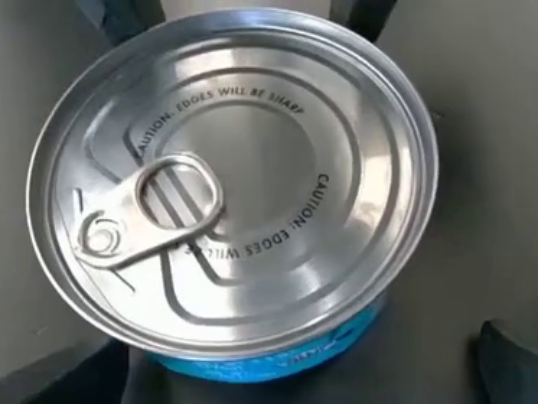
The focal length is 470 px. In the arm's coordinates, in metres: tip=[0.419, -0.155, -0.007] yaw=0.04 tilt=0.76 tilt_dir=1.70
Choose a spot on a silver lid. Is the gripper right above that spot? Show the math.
Silver lid: at (230, 182)
Going straight down, the gripper lands at: (306, 345)
Gap right in the picture ≈ -0.014 m
Gap up in the picture ≈ 0.025 m
Picture right, in the arm's axes = (cos(yaw), sin(yaw)) = (cos(0.04), sin(0.04)) = (0.999, 0.040)
Picture up, in the arm's axes = (-sin(yaw), cos(yaw)) = (-0.040, 0.999)
Move = gap right * picture right + gap up * picture up = -0.014 * (0.999, 0.040) + 0.025 * (-0.040, 0.999) = (-0.015, 0.024) m
Goal = tip + move = (0.419, -0.155) + (-0.015, 0.024) = (0.404, -0.131) m
Length of the move = sqrt((-0.015)^2 + 0.024^2) = 0.028 m
Lined up (within 0.02 m)? 0.028 >= 0.02, so no
